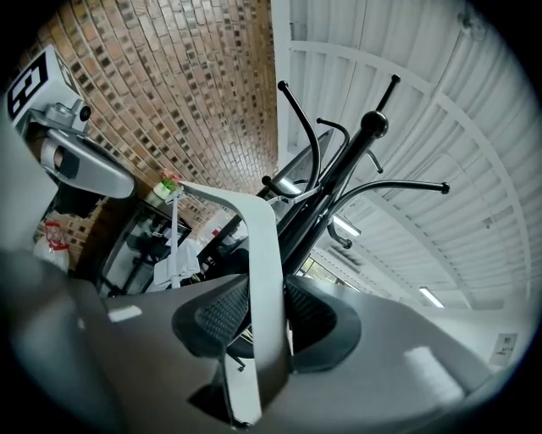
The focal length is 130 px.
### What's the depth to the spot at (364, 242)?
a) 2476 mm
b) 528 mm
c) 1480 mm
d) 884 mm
a

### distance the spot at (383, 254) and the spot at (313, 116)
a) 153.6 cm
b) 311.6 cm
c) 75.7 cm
b

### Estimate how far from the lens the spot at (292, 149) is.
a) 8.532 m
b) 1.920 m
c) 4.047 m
b

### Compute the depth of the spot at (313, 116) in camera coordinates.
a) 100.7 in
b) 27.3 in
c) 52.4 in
c

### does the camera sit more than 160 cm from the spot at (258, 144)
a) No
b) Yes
a

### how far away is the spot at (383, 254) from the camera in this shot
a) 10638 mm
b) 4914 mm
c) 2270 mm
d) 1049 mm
c

